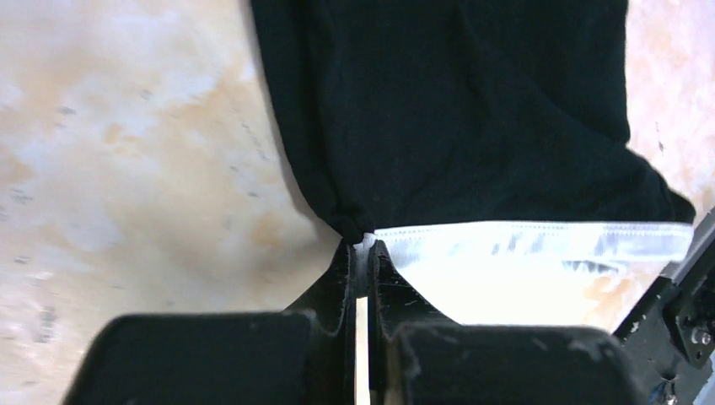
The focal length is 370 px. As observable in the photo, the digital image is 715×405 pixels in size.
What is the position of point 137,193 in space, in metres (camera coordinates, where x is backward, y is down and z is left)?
(-0.119, -0.003, 0.075)

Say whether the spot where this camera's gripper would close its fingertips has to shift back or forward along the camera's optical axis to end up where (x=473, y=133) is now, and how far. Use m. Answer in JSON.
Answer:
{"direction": "forward", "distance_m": 0.019}

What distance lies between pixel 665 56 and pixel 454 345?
0.970 feet

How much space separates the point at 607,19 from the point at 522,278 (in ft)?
0.487

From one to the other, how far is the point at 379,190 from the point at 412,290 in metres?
0.065

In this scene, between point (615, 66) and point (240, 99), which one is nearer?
point (240, 99)

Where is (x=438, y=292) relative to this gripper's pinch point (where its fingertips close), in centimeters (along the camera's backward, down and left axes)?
(-2.8, 2.4, -3.7)

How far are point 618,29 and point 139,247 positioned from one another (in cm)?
25.6

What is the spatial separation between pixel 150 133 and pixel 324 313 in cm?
8.8

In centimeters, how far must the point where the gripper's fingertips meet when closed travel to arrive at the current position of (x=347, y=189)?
2.6

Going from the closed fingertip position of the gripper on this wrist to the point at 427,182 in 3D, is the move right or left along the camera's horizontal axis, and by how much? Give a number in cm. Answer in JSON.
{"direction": "right", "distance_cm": 2.8}

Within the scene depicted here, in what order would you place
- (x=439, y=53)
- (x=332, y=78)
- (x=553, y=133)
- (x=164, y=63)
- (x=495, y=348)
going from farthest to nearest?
(x=553, y=133) → (x=439, y=53) → (x=332, y=78) → (x=164, y=63) → (x=495, y=348)

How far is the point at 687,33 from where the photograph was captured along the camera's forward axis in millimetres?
240

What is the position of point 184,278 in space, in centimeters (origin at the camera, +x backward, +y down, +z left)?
(-12.9, 2.7, 6.4)

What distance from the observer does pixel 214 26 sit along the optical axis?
12.3cm

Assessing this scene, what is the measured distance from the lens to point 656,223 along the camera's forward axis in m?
0.206

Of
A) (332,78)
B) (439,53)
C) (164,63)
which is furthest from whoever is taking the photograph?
(439,53)

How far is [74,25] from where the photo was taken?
0.107m

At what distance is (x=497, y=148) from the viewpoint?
17.2 cm

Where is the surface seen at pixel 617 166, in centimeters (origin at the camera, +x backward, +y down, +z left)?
(-19.8, -2.0, -14.0)

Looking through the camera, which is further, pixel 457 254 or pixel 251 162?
pixel 457 254

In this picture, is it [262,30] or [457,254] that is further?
[457,254]

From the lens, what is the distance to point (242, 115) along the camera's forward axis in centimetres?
13.0

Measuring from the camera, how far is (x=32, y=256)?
110mm

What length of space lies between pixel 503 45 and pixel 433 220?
0.299ft

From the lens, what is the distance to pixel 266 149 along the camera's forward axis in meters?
0.135

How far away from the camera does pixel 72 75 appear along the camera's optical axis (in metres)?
0.108
